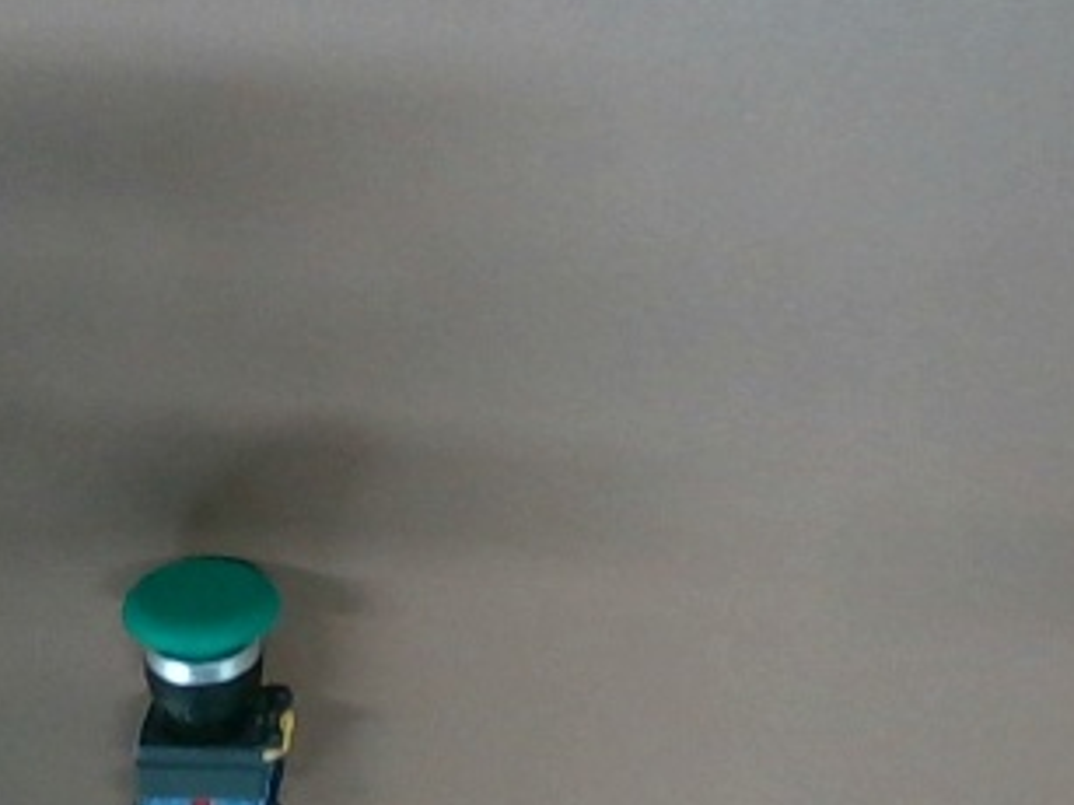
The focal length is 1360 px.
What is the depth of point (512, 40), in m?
0.310
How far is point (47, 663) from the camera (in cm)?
36.4
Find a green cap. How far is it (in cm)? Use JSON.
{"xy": [201, 607], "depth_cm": 33.1}
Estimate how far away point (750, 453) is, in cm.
33.9
